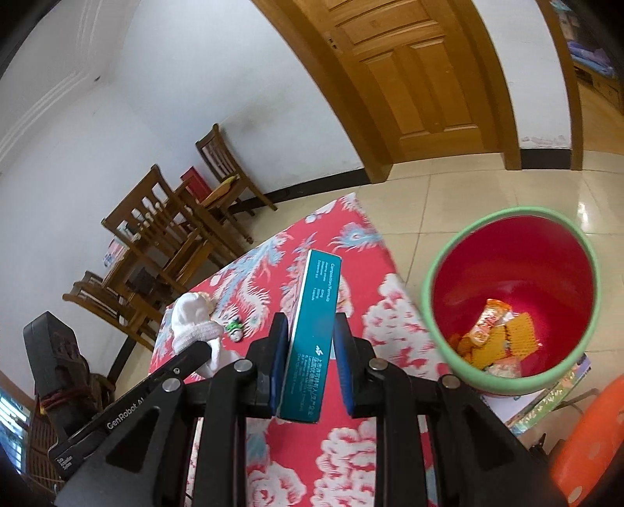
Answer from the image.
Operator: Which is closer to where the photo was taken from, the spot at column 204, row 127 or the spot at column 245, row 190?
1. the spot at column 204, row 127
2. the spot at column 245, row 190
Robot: 1
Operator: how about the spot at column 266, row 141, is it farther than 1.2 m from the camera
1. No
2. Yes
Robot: 2
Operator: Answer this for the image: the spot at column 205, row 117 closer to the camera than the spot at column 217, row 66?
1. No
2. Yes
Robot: 1
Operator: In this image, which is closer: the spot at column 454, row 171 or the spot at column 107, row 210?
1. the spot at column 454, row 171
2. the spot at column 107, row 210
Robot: 1
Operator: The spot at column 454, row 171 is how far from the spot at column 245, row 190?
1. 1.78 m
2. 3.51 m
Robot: 1
